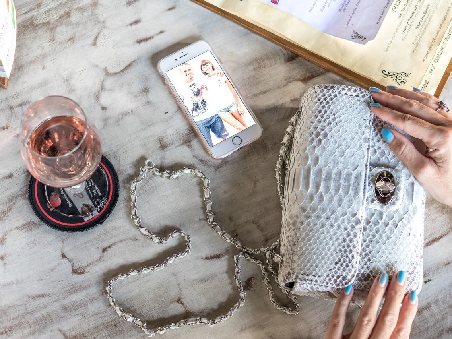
open gripper how much for the wine glass at (60,144)? (Unit: centimetres) No need to be exact. Tell me briefly.

8cm or so.

open gripper how much for the turn-lock clasp at (384,187)? (Unit: centimetres) No need to be exact. Tell me briefly.

2cm or so.

open gripper how much for the rose gold smartphone at (209,99)? (Unit: centimetres) No need to be exact. Tell me briefly.

7cm or so.

Report the longest visible dimension of the black round coaster at (77,204). (Unit: centimetres) No need to be exact. Tell me briefly.

10cm or so.

Can u tell how long the turn-lock clasp at (384,187) is
(Unit: centimetres) No need to be exact. Tell me briefly.

3cm end to end.

